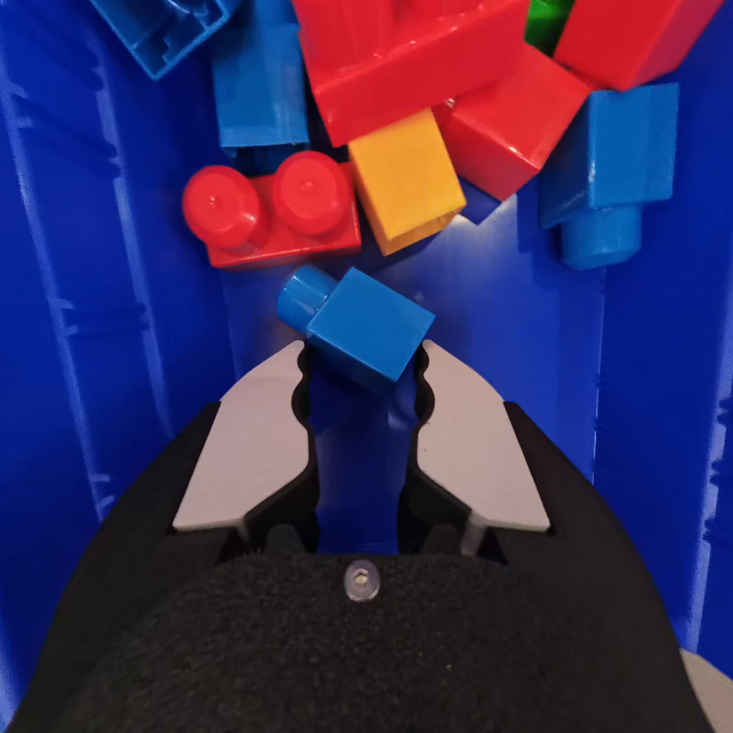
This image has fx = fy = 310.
How far apart, point to point, are the yellow block @ (404, 178) and the blue bin @ (99, 277), in centimetres? Answer in JSON.
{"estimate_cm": 10.1}

For this image, is the camera closer to the yellow block @ (404, 178) or not, when compared with pixel (418, 699)? Answer in JSON.
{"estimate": false}

distance camera pixel (475, 548)
Report lengths in centimetres. Answer in JSON.
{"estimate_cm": 6.5}

How far is pixel (490, 212) from me, looking through this camera, in centimetres? Answer in JSON.
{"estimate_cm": 14.3}

What's the z-distance of the blue bin @ (99, 277) from the camera, in centimetres? Answer in JSON.
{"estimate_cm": 8.6}

The blue one-stud block @ (365, 329) or pixel (425, 435): which one is farther away from the camera? Answer in JSON.
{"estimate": "blue one-stud block @ (365, 329)"}

